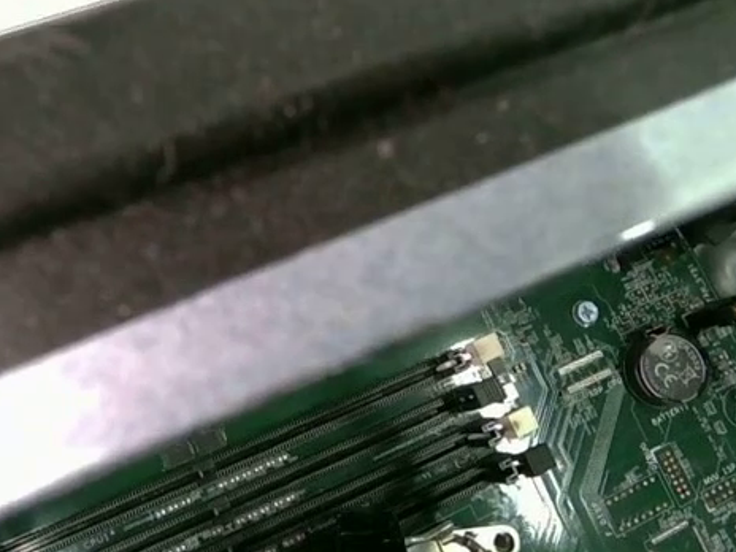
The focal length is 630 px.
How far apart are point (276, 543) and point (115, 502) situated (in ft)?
0.141

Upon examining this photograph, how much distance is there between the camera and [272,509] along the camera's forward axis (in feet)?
0.530

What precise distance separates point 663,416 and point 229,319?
19.1 centimetres

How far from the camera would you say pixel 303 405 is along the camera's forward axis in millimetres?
170

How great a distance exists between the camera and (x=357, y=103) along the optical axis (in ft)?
0.093

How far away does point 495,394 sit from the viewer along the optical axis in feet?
0.540

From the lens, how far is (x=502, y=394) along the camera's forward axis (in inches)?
6.46

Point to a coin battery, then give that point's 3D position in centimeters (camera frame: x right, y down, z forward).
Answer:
[665, 365], at (8.5, 2.6, 18.5)

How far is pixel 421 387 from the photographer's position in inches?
6.86

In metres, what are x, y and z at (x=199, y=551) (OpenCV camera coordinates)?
(-0.043, 0.070, 0.156)

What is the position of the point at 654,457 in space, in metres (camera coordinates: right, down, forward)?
(0.082, 0.052, 0.185)

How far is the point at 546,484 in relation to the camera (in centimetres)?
17.7

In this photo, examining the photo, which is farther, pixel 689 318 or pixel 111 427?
pixel 689 318

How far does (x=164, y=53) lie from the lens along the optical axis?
1.03 inches

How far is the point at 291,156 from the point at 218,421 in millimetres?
12

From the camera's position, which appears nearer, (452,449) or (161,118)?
(161,118)

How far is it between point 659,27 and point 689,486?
0.185 meters

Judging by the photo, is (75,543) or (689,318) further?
(689,318)
